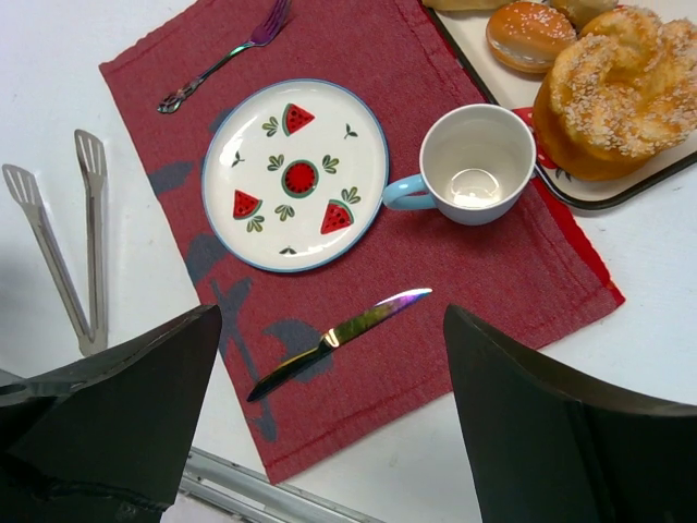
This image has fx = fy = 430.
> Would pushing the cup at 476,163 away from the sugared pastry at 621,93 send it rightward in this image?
no
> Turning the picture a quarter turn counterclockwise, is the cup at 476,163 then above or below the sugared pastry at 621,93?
below
